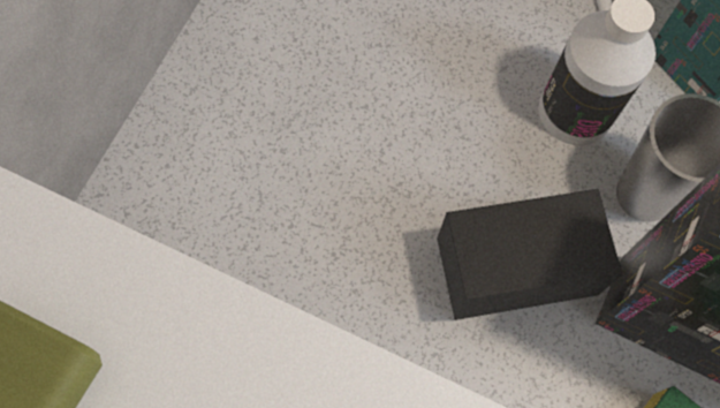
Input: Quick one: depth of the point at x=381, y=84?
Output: ~70.6 centimeters.
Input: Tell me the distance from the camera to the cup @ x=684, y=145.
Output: ~63.9 centimeters.
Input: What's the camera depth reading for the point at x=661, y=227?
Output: ~56.5 centimeters.
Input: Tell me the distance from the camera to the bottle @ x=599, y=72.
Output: ~59.7 centimeters.
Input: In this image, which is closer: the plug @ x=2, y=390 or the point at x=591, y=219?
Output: The plug @ x=2, y=390.
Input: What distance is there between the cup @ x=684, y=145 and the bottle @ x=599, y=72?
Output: ~10.1 centimeters.
